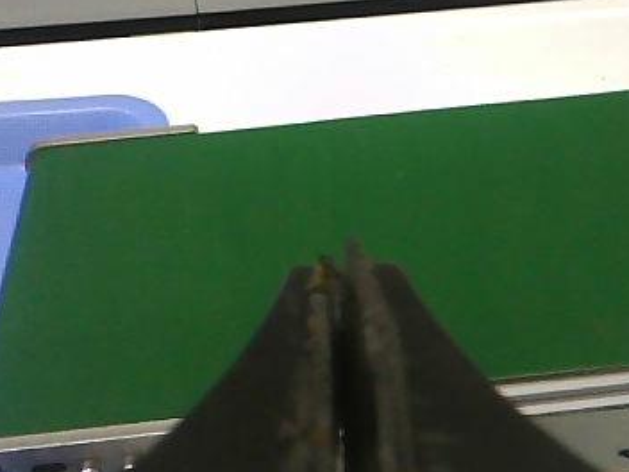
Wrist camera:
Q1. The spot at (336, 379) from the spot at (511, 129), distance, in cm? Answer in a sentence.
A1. Measured point to point, the spot at (336, 379) and the spot at (511, 129) are 30.7 cm apart.

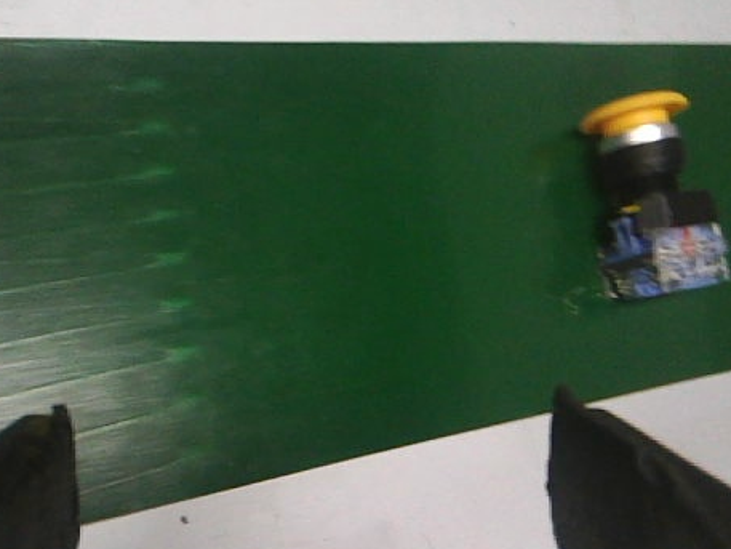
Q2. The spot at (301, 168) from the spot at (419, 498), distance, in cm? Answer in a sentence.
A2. Measured point to point, the spot at (301, 168) and the spot at (419, 498) are 15.4 cm apart.

